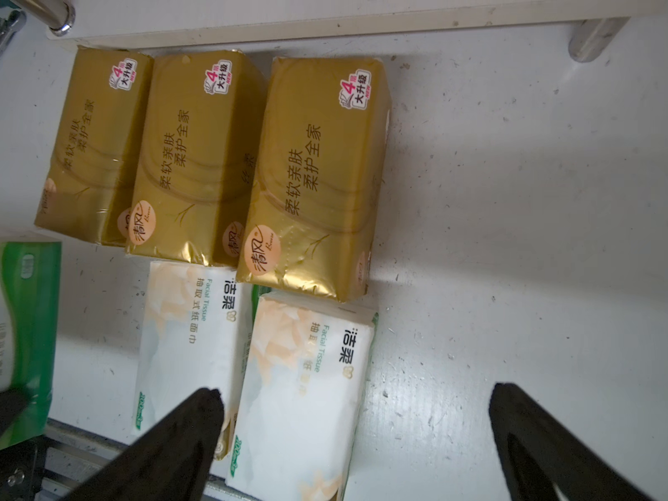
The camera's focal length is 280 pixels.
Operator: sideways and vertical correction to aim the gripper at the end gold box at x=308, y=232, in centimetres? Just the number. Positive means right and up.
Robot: (-2.9, 1.2)
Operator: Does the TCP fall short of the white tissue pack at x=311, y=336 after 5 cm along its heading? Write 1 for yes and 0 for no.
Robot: 1
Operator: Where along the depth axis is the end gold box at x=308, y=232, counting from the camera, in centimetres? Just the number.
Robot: 18.7
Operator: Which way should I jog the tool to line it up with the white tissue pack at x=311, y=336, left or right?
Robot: left
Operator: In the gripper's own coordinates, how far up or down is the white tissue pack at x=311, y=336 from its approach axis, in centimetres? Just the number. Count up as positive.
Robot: -5.6
